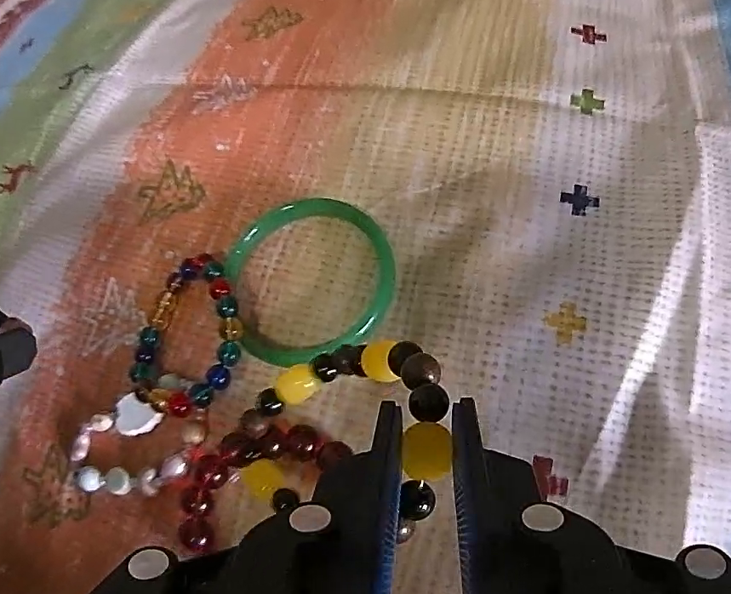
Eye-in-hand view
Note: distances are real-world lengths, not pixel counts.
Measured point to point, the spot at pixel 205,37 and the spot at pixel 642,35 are 27 cm apart.
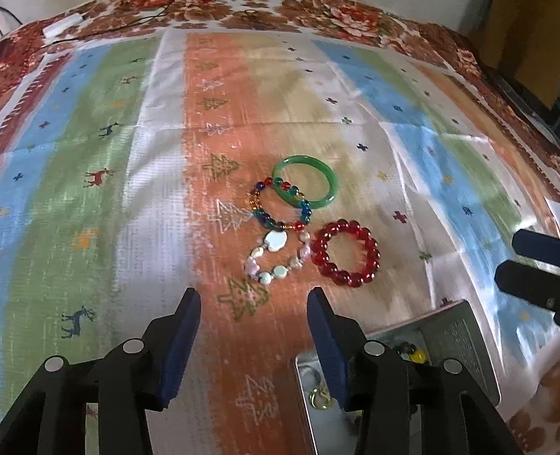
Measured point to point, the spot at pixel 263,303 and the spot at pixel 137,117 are 29 cm apart.
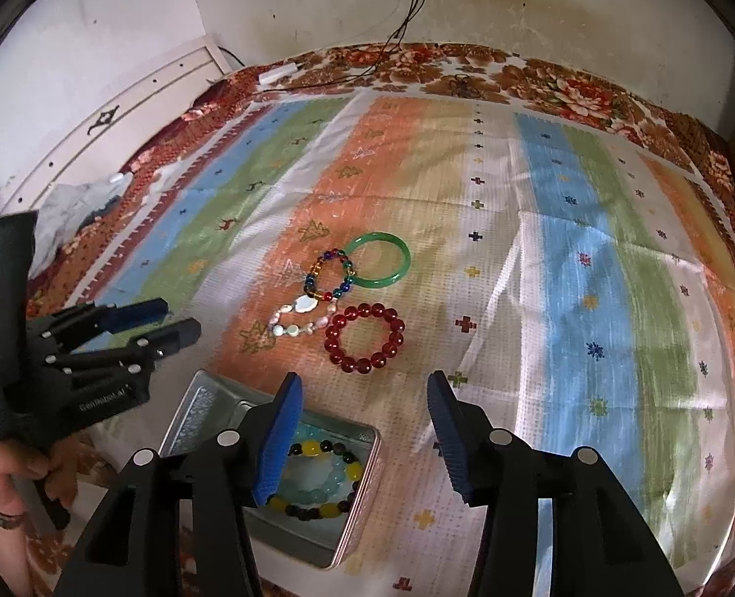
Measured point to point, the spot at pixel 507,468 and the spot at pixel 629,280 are 35 cm apart.
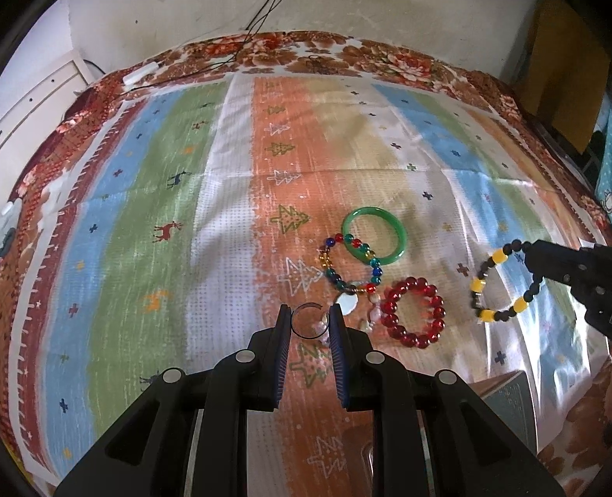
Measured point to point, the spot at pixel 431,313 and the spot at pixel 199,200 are 28 cm apart.
